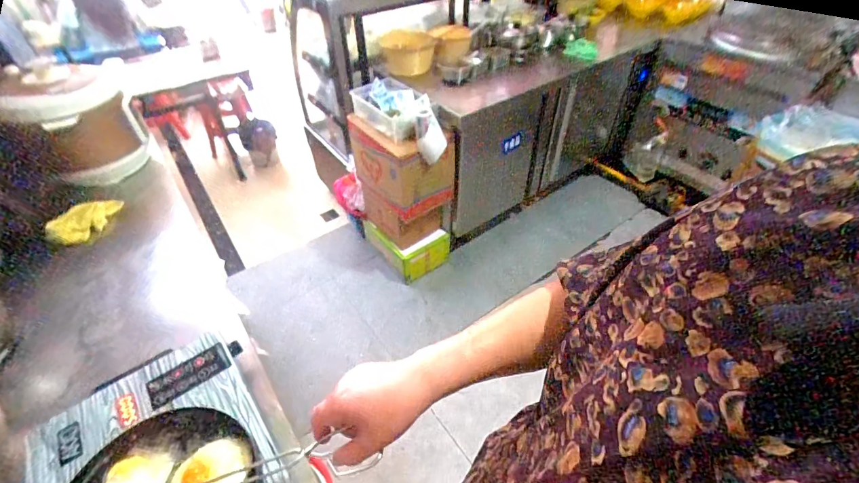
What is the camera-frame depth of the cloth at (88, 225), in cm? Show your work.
Edges: (52, 243), (120, 200)
Real span across the line of sight ≈ 19.7 cm
Span in the image = √((120 - 52)² + (243 - 200)²) = 80 px
Focal length ≈ 390 px
Distance = focal length × real span / span in the image = 390 × 19.7 / 80 = 96.0 cm
